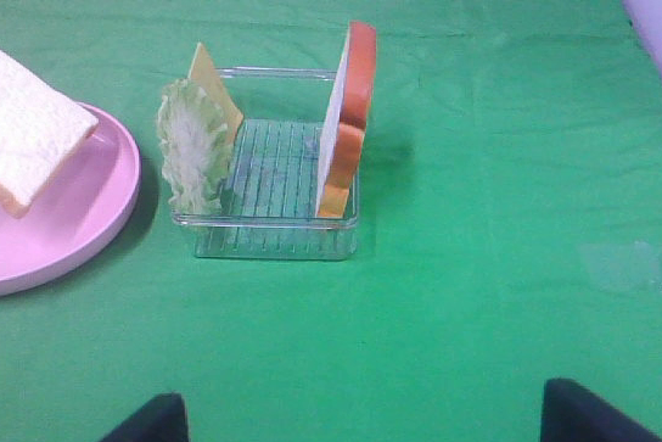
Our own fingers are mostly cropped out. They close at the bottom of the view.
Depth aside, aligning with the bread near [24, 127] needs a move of 241mm left and 8mm up.
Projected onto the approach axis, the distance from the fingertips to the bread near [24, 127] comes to 373mm.
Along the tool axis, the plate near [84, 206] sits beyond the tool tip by 370mm.
